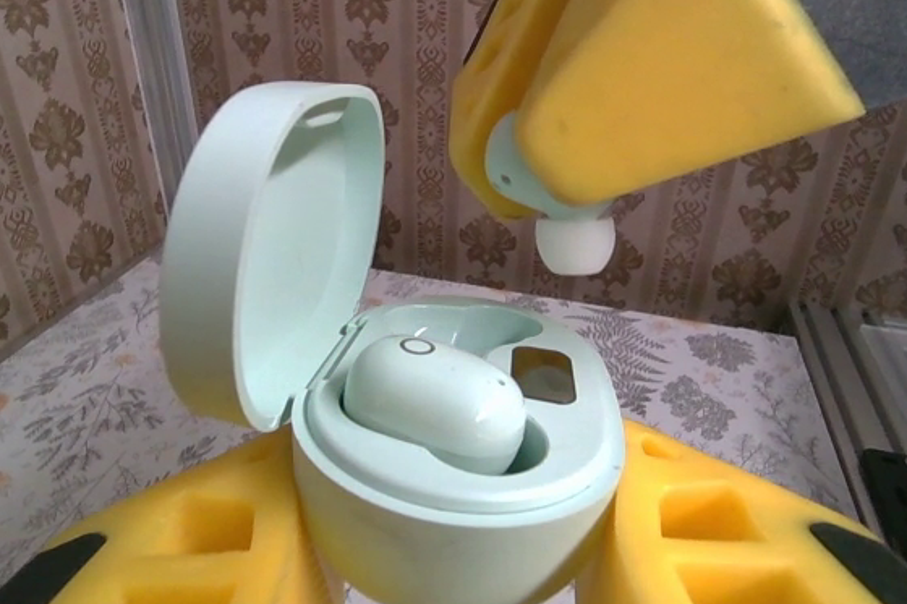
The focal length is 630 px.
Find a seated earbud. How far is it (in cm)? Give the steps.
Location: (413, 389)
Endpoints: (355, 362), (522, 435)
Size in pixels = √((522 - 355)² + (435 - 362)²) = 182 px
Actual size ≈ 2.2 cm
Distance = focal length × actual size / size in pixels = 630 × 2.2 / 182 = 7.6 cm
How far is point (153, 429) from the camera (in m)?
0.497
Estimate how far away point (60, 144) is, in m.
0.641
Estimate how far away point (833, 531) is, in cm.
6.9
